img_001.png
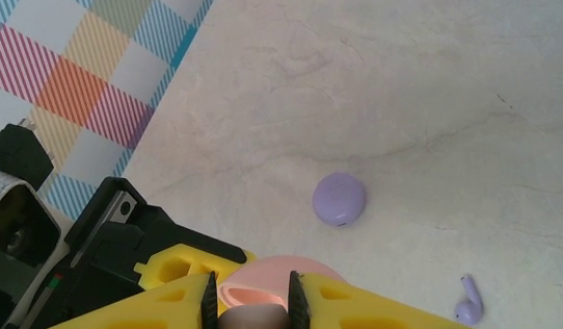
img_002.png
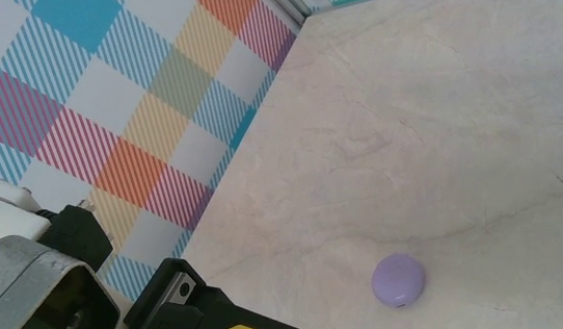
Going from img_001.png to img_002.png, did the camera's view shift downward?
no
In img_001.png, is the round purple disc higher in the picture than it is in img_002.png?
yes
